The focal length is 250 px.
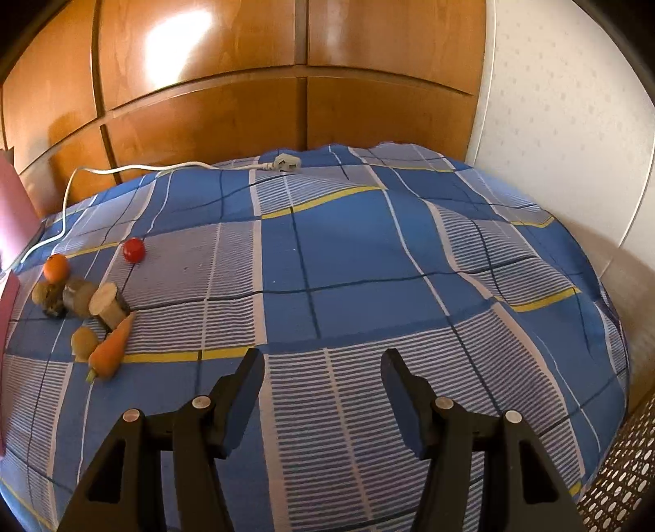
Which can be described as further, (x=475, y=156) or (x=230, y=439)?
(x=475, y=156)

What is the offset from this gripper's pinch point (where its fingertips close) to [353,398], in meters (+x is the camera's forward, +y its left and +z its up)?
(0.000, -0.017, -0.026)

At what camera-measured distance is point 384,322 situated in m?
0.168

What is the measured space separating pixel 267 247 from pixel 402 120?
411 mm

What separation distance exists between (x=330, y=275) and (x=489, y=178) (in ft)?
1.290

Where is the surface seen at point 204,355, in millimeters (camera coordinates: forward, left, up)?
(145, 76, -45)

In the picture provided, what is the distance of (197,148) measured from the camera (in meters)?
0.374

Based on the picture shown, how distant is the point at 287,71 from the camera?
313 mm

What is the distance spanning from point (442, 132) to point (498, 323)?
0.483 m

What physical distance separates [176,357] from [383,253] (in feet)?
0.612

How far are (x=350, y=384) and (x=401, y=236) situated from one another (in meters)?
0.152

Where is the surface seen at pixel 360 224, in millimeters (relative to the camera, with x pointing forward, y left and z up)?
(237, -37, 59)

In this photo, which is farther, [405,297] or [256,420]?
[405,297]

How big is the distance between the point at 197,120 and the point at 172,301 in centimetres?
36.2

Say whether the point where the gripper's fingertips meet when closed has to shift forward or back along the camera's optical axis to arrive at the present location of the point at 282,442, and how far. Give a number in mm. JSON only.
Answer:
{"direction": "back", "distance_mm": 19}

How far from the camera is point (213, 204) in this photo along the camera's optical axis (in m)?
0.275

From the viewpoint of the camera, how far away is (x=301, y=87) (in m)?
0.339

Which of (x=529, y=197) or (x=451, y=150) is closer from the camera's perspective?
(x=529, y=197)

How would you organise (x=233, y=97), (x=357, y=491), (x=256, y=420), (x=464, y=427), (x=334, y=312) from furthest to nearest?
1. (x=233, y=97)
2. (x=334, y=312)
3. (x=256, y=420)
4. (x=357, y=491)
5. (x=464, y=427)

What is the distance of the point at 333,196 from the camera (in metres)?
0.246

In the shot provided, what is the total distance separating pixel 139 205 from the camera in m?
0.288

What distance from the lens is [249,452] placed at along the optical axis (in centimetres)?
10.5

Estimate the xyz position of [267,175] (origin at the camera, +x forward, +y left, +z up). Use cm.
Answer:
(27.0, 6.4, 12.9)

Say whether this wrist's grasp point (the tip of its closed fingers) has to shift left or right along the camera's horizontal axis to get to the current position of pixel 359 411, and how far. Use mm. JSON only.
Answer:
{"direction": "right", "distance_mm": 19}

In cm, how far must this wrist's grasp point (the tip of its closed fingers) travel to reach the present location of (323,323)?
4.0

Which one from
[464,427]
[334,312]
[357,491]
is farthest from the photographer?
[334,312]

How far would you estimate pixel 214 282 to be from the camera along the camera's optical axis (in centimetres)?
19.1
